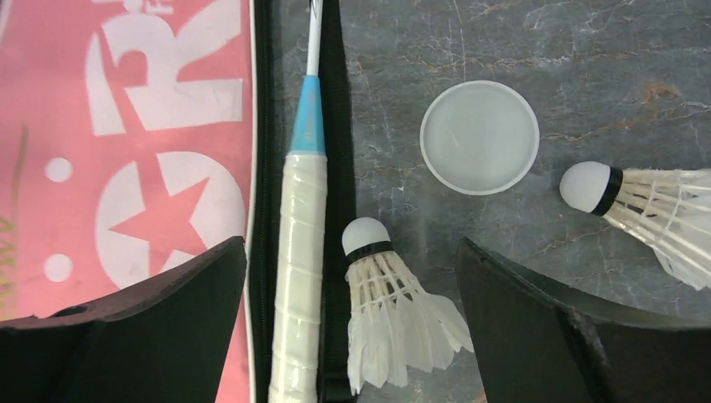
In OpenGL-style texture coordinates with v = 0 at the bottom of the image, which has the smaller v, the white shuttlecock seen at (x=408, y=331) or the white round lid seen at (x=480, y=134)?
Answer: the white shuttlecock
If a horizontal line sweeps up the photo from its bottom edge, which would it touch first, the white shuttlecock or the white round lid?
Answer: the white shuttlecock
